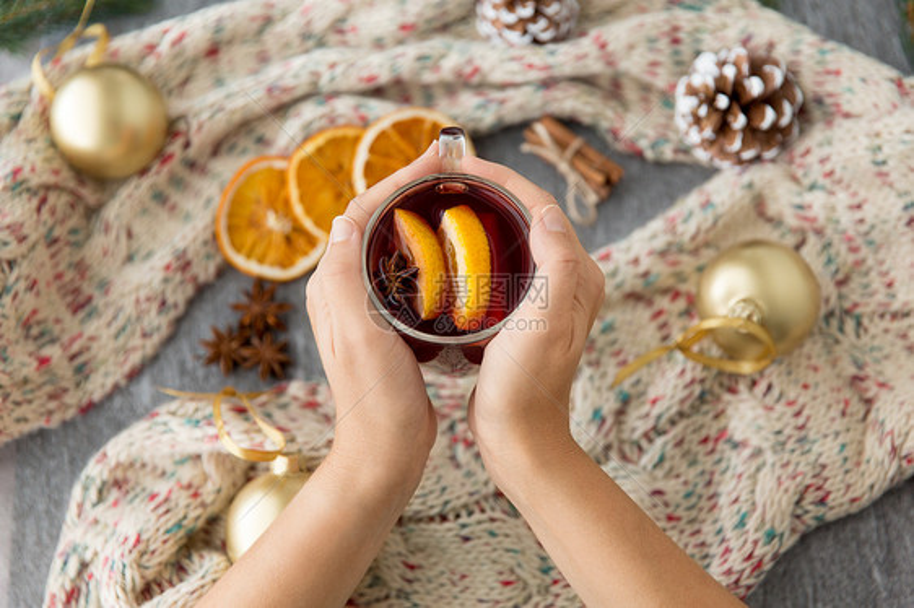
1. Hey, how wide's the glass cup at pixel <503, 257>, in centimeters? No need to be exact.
Looks like 8 cm.
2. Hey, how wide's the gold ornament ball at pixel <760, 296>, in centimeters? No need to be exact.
Looks like 7 cm.
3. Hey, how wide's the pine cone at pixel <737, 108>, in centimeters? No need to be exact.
Looks like 7 cm.
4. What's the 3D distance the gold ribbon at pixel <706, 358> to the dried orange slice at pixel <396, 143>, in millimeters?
Somewhere around 218 mm.
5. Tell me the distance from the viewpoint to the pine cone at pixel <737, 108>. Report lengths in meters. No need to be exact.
It's 0.70 m away.
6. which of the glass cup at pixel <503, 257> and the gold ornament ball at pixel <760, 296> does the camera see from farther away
I'd go with the gold ornament ball.
